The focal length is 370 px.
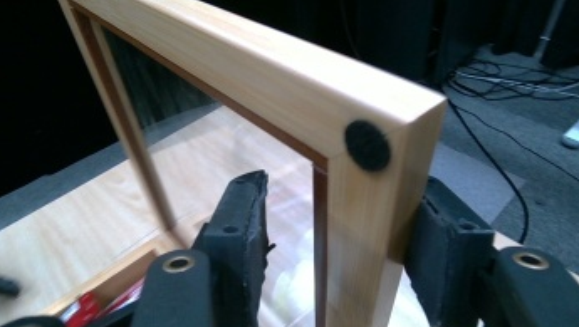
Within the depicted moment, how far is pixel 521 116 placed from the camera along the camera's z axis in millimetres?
1496

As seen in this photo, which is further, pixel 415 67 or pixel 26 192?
pixel 415 67

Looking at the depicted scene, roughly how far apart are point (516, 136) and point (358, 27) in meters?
0.761

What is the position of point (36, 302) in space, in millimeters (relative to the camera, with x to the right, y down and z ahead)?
(-264, 146, 382)

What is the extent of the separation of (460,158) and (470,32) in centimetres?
66.3

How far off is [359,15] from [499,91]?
74.3 centimetres

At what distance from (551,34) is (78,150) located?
2097 millimetres

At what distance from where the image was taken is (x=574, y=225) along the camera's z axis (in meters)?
1.098

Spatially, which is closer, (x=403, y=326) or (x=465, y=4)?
(x=403, y=326)

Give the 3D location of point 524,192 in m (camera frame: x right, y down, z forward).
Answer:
(0.802, 0.097, 1.212)

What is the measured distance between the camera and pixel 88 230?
1.466ft

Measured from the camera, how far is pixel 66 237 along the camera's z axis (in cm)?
44.2

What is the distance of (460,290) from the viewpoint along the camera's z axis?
71 mm

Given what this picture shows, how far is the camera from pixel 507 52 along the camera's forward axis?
1.859m

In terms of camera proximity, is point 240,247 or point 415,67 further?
point 415,67

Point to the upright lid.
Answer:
(281,72)

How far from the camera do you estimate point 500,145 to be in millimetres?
1386

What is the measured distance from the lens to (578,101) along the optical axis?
4.996ft
